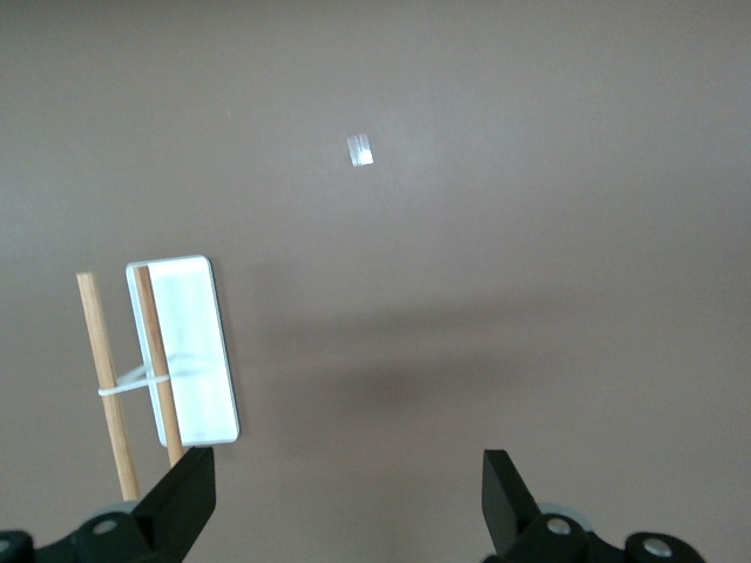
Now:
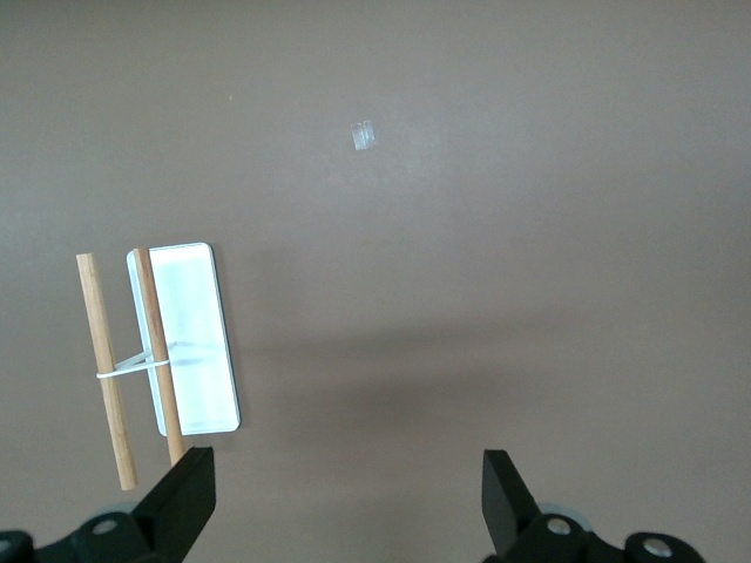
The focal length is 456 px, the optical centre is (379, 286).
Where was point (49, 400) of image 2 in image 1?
[51, 411]
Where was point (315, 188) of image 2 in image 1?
[312, 202]
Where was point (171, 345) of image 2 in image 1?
[171, 357]
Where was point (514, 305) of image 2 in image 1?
[509, 318]
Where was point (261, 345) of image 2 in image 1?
[259, 357]
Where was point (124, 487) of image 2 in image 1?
[127, 498]
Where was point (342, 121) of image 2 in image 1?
[339, 136]
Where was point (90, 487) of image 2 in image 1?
[92, 495]
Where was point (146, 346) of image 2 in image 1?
[146, 359]
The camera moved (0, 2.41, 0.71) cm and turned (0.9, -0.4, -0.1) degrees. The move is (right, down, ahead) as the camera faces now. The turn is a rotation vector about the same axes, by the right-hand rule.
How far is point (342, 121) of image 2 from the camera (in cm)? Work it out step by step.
In image 1: (339, 136)
Lens distortion: small
Corrected for the turn = (339, 136) rotated by (-0.9, 0.4, 0.1) degrees = (343, 144)
Disparity in y = 144 - 121 = 23 px
Pixels from centre = 144 - 286 = -142 px
Depth = (focal length * move down - pixels from centre * move ahead) / disparity = (456 * 2.41 - (-142) * 0.71) / 23 = (1098.96 - (-100.82)) / 23 = 1199.78 / 23 = 52.2 cm
